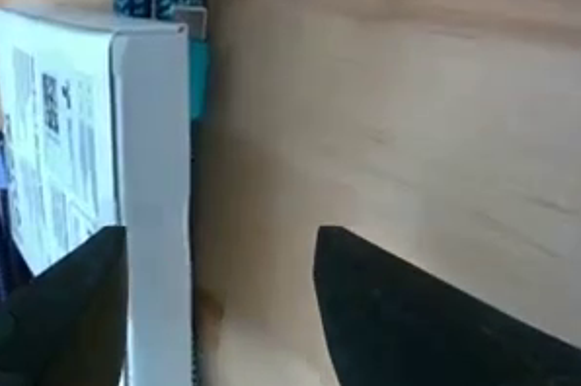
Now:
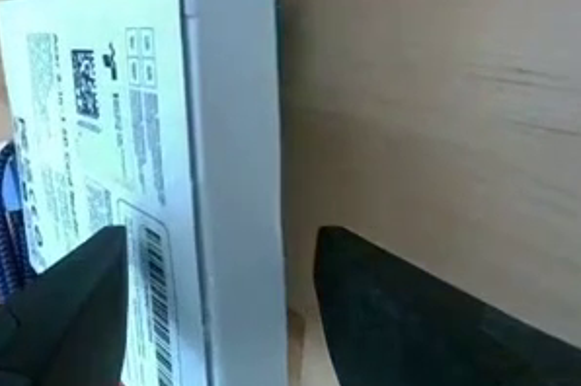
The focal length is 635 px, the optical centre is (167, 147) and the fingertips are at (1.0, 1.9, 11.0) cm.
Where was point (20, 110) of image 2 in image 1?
[7, 107]
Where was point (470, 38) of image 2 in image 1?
[347, 99]
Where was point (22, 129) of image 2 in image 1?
[7, 124]
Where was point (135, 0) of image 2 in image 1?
[83, 51]
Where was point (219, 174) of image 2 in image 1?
[136, 197]
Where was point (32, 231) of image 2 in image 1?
[13, 210]
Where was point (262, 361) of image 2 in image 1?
[168, 334]
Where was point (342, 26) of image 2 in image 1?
[259, 72]
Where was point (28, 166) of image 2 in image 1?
[11, 155]
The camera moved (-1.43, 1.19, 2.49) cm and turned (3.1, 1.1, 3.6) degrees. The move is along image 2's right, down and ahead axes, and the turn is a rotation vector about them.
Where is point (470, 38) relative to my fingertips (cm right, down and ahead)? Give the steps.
Same point in image 1: (347, 99)
Lens distortion: small
Without the rotation = (347, 99) rotated by (-3.1, -1.1, -3.6) degrees = (331, 123)
Parallax in x = 331 - 470 = -139 px
Pixels from centre = 331 - 167 = 164 px
Depth = (focal length * move right - pixels from centre * move ahead) / parallax = (635 * (-1.43) - 164 * 2.49) / (-139) = (-908.05 - 408.36) / (-139) = -1316.41 / (-139) = 9.5 cm
Right of the camera = (x - centre x) * depth / focal length = (470 - 167) * 9.5 / 635 = 4.5 cm
Down from the camera = (y - centre y) * depth / focal length = (38 - 147) * 9.5 / 635 = -1.6 cm
Offset = (right, down, depth) - fingertips = (4.5, -1.6, 9.5) - (1.0, 1.9, 11.0) = (3.5, -3.5, -1.5) cm
Between the fingers? no
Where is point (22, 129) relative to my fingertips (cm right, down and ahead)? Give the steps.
Same point in image 1: (7, 124)
Lens distortion: small
Without the rotation = (7, 124) rotated by (-3.1, -1.1, -3.6) degrees = (-6, 169)
Parallax in y = 169 - 129 = 40 px
Pixels from centre = 169 - 147 = 22 px
Depth = (focal length * move down - pixels from centre * move ahead) / parallax = (635 * 1.19 - 22 * 2.49) / 40 = (755.65 - 54.78) / 40 = 700.87 / 40 = 17.5 cm
Right of the camera = (x - centre x) * depth / focal length = (22 - 167) * 17.5 / 635 = -4.0 cm
Down from the camera = (y - centre y) * depth / focal length = (129 - 147) * 17.5 / 635 = -0.5 cm
Offset = (right, down, depth) - fingertips = (-4.0, -0.5, 17.5) - (1.0, 1.9, 11.0) = (-5.0, -2.4, 6.5) cm
Between the fingers? no
